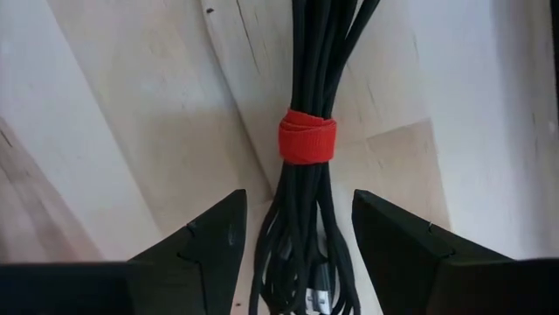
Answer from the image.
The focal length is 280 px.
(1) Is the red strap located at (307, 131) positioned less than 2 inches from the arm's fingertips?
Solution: Yep
